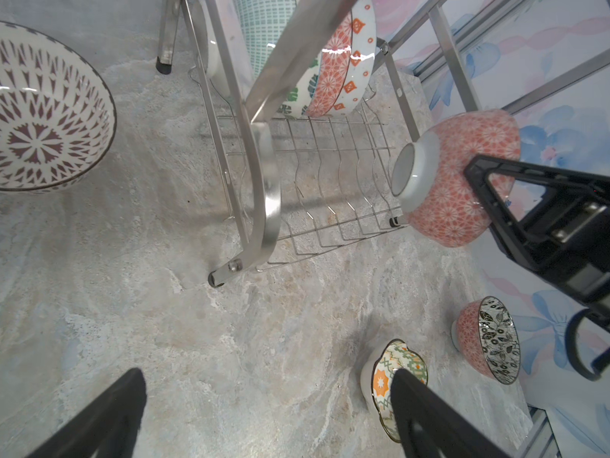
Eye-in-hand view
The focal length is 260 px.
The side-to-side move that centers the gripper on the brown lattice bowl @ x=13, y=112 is 7.8 inches left.
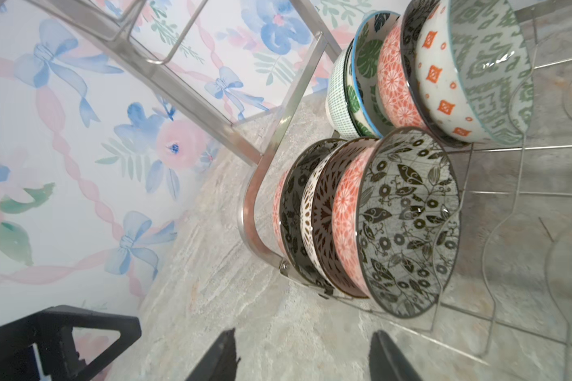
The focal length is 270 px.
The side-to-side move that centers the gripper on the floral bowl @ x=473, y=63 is 6.2 inches right.
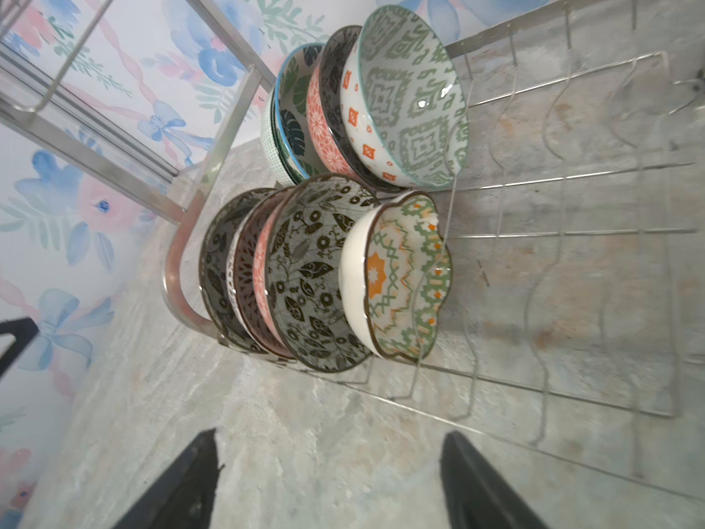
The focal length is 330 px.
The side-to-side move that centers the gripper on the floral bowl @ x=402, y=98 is 2.6 inches right.
